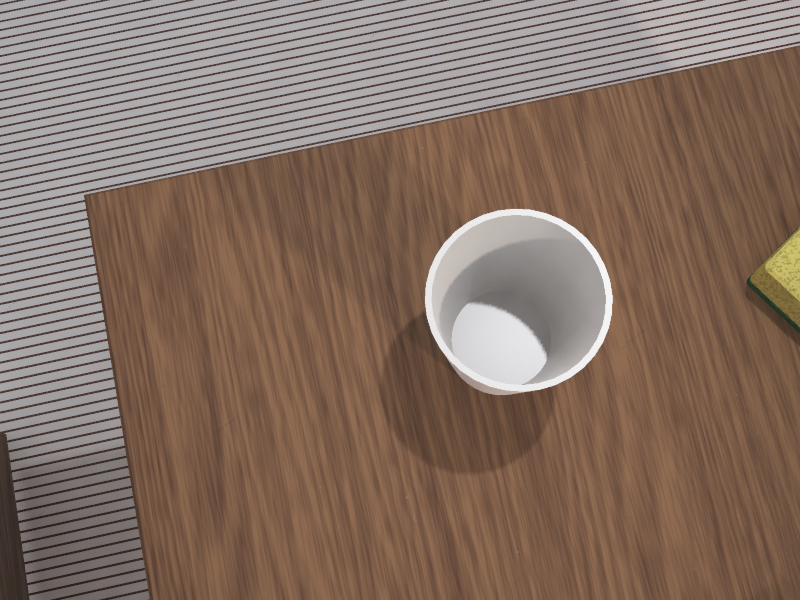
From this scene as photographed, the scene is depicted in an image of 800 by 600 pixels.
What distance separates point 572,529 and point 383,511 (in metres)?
0.102

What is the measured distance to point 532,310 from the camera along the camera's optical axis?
62.4cm

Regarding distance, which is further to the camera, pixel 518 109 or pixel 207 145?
pixel 207 145

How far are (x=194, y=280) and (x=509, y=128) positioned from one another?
201 mm

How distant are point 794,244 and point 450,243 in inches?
7.84

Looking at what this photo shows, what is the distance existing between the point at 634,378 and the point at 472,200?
135mm

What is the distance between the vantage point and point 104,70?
1493 millimetres

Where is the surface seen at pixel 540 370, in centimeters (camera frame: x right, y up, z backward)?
(7.7, -3.9, -61.7)

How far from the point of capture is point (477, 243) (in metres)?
0.552

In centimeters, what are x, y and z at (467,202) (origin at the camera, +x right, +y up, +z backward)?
(3.9, 5.6, -64.3)

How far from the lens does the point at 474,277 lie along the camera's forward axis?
0.595m

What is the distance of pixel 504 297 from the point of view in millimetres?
626

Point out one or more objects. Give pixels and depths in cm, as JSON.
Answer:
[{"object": "cup", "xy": [518, 301], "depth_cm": 62.5}]

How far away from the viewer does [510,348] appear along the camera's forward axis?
620mm

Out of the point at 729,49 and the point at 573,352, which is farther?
the point at 729,49

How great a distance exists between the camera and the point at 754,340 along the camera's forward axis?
2.046 feet

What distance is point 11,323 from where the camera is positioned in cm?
141.9
